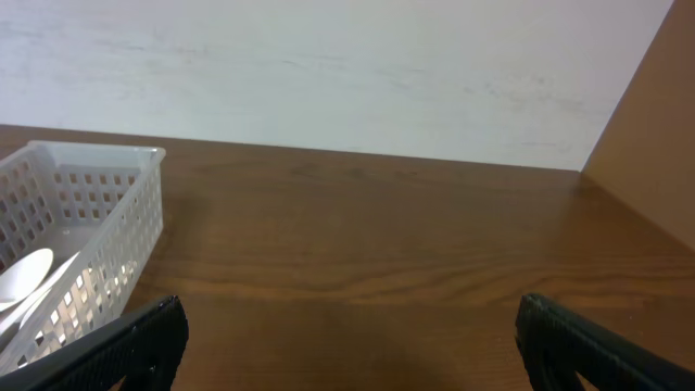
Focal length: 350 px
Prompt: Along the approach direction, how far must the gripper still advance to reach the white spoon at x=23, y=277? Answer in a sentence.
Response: The forward offset of the white spoon at x=23, y=277 from the gripper's fingertips along the approach axis is 158 mm.

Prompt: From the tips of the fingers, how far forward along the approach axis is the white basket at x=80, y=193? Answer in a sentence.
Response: Projected onto the approach axis, the distance from the fingertips to the white basket comes to 247 mm.

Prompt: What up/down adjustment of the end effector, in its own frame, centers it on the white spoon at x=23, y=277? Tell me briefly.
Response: Shift 110 mm down.

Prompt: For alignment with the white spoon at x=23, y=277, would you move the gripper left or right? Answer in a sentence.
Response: With the gripper as reference, the white spoon at x=23, y=277 sits to the left.

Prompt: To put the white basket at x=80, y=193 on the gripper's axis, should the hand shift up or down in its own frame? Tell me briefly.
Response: It's down.

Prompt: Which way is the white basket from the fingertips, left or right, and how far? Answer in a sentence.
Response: The horizontal offset in the image from the tool tip to the white basket is 268 mm left.

